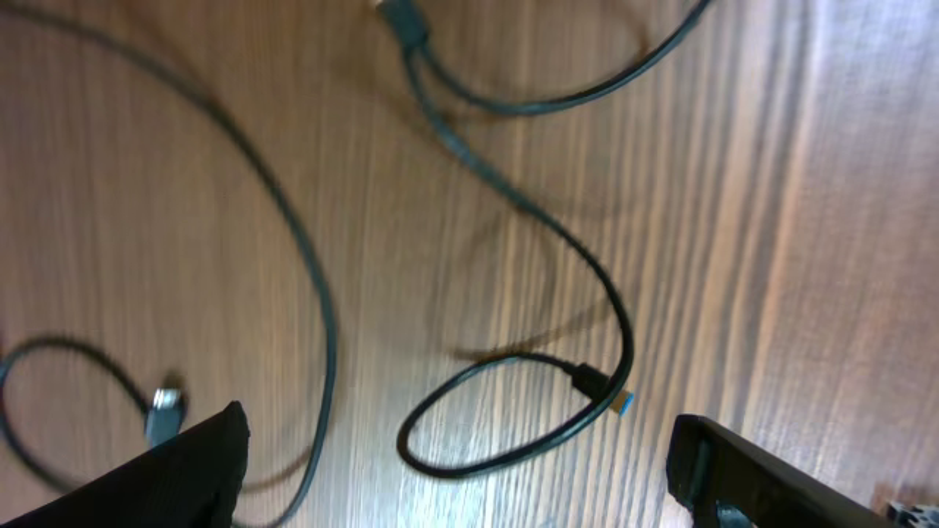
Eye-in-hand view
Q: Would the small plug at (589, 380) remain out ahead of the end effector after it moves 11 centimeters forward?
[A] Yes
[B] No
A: A
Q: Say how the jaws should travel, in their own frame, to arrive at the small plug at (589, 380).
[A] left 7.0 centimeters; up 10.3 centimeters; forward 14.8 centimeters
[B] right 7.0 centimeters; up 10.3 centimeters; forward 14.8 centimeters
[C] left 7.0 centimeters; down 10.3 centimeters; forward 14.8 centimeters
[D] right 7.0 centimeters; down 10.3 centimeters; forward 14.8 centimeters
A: D
